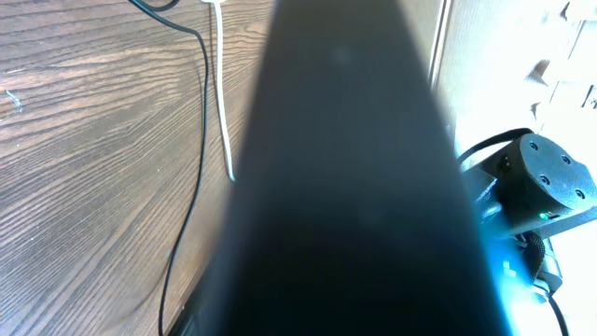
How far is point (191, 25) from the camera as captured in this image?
0.421 m

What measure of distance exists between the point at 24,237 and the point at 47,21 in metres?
0.164

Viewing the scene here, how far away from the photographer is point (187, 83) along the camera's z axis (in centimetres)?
42.4

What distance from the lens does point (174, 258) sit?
0.425 metres

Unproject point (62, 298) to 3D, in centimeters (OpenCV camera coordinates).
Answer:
(-20.5, 11.2, 25.9)

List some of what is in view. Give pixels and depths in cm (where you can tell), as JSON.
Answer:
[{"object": "black cable", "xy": [202, 140]}, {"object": "thin white lead", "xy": [220, 93], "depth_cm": 52.1}]

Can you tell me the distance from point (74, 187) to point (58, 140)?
4.3cm

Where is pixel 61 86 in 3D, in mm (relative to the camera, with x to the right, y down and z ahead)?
(-194, -67, 244)

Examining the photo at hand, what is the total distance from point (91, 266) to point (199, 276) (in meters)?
0.231

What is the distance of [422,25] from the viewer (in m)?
0.791

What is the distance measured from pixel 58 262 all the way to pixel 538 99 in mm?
1070

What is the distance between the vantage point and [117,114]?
30.4 centimetres

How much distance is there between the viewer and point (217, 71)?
0.503 meters

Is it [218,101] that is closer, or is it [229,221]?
[218,101]

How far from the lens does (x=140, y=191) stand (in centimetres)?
34.6

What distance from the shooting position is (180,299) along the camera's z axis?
0.448 metres

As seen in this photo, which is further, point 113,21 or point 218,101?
point 218,101

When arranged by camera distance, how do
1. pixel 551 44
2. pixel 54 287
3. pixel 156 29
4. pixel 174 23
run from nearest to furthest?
1. pixel 54 287
2. pixel 156 29
3. pixel 174 23
4. pixel 551 44
